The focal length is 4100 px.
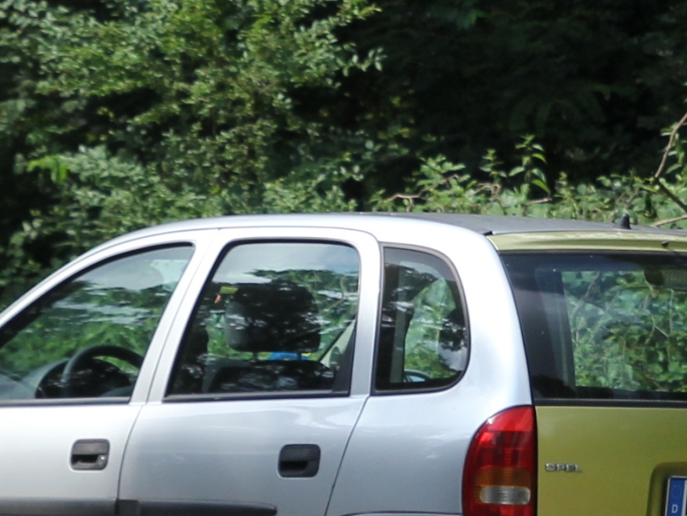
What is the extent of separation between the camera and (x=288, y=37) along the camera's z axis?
1184 inches

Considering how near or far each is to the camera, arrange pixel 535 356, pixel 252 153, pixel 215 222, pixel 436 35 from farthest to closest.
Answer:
pixel 436 35 → pixel 252 153 → pixel 215 222 → pixel 535 356

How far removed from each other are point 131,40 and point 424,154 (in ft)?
16.7

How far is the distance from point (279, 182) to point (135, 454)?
54.2 feet

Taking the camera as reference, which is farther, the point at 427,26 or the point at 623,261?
the point at 427,26

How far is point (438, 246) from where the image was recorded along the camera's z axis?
12.2m

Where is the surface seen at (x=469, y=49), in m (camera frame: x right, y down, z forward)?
(1.10, -1.81, 35.73)

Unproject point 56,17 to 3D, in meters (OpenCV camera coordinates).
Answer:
(-2.24, -1.88, 32.01)

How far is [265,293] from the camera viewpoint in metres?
12.9

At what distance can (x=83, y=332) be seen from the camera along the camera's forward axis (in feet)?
45.6

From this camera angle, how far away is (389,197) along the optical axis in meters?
30.3

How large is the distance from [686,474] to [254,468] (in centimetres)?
144

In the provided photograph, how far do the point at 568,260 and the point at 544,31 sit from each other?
77.7ft

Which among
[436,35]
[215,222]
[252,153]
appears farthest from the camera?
[436,35]

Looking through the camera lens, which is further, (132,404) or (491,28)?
(491,28)

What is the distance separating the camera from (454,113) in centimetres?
3597

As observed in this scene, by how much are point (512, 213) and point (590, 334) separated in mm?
15246

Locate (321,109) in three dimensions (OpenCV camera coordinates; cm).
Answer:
(-19, -126, 3493)

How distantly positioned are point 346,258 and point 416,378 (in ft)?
2.75

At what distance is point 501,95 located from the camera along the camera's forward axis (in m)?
35.6

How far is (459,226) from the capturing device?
12319mm

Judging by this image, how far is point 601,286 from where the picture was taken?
12039mm
